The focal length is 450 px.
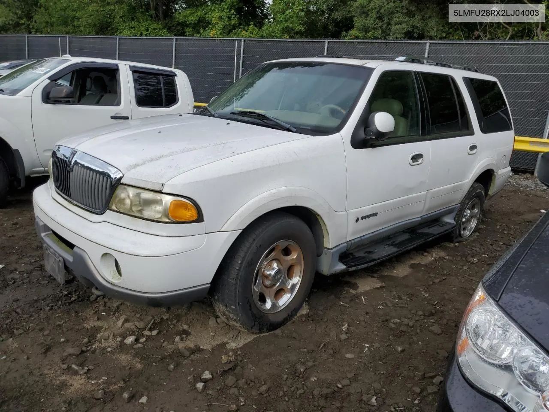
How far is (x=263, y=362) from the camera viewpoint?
2846mm

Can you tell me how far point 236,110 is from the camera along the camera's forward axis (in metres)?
3.78

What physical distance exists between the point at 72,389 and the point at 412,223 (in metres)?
3.01

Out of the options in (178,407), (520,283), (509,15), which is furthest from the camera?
(509,15)

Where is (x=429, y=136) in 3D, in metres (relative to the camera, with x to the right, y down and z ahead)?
(1.40, -0.63, 4.06)

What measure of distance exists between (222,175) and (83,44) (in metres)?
16.1

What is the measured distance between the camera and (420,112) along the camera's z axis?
401cm

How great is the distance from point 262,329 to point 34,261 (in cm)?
230

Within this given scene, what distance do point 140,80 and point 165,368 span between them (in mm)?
4839

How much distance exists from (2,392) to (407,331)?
2631 millimetres

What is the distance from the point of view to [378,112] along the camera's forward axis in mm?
3336

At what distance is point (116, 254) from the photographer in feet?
8.16

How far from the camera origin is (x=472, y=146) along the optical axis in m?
4.66

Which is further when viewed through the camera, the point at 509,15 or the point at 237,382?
the point at 509,15

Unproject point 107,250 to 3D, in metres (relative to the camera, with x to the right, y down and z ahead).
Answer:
(-0.94, 0.25, 2.52)

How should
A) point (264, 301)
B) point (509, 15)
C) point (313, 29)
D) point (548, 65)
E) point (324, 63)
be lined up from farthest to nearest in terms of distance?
point (313, 29)
point (509, 15)
point (548, 65)
point (324, 63)
point (264, 301)

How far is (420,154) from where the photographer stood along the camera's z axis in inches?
153

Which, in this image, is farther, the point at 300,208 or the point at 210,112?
the point at 210,112

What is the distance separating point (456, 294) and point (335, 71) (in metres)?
2.23

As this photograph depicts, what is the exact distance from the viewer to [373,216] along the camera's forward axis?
11.9ft

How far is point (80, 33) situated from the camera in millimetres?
24641

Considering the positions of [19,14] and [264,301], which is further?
[19,14]

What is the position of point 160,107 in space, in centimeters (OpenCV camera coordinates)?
(-168, -145, 663)
